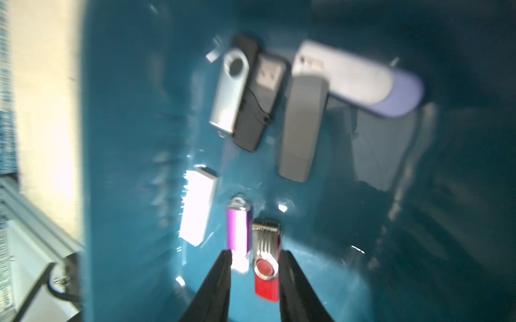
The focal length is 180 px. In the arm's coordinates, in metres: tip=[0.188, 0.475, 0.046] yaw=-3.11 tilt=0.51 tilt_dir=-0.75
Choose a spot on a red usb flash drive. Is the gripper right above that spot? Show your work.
Red usb flash drive: at (267, 267)
Going straight down, the gripper lands at: (270, 238)
Offset right in the image ≈ -0.002 m
Offset up in the image ≈ -0.019 m
Image right, in the arm's axes = (cos(yaw), sin(yaw)) = (cos(-3.11), sin(-3.11)) = (-1.000, -0.032)
Image up, in the arm's axes = (-sin(yaw), cos(yaw)) = (0.032, -1.000)
Move = offset right × image right + offset up × image up = -0.002 × (-1.000, -0.032) + (-0.019) × (0.032, -1.000) = (0.001, 0.019) m
Goal = tip + move = (0.188, 0.475) + (0.001, 0.019) = (0.189, 0.494) m
Length of the move = √(0.001² + 0.019²) = 0.019 m
Lined up (within 0.02 m)? 0.019 < 0.02, so yes
